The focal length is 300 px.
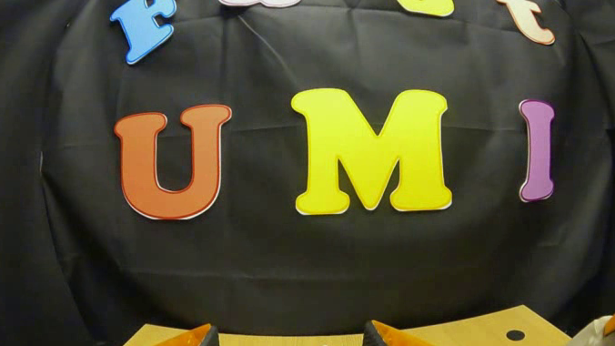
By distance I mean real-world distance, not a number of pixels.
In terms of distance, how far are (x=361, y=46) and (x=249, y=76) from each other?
0.865 ft

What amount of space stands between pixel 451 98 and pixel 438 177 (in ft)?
0.689

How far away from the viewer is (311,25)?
61.4cm

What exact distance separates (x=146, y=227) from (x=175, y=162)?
19.1 cm

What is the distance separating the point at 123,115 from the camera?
2.052ft

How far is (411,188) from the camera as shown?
1.885 ft

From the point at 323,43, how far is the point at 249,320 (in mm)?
748

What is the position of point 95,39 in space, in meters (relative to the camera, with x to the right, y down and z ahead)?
(-0.626, -0.496, 0.626)

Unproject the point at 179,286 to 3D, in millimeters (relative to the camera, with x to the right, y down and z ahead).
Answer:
(-308, 301, 599)

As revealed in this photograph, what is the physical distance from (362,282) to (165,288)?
0.477 meters

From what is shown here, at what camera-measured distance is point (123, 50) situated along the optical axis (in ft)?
2.103

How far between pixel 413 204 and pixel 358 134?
198 millimetres

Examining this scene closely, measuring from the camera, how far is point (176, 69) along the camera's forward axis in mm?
629

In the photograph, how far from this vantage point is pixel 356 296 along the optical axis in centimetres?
58.8

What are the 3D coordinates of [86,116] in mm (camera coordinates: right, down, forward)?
(-582, -198, 605)

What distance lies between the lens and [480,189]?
57.4cm

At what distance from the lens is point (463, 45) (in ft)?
1.996

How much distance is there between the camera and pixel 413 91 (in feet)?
1.938
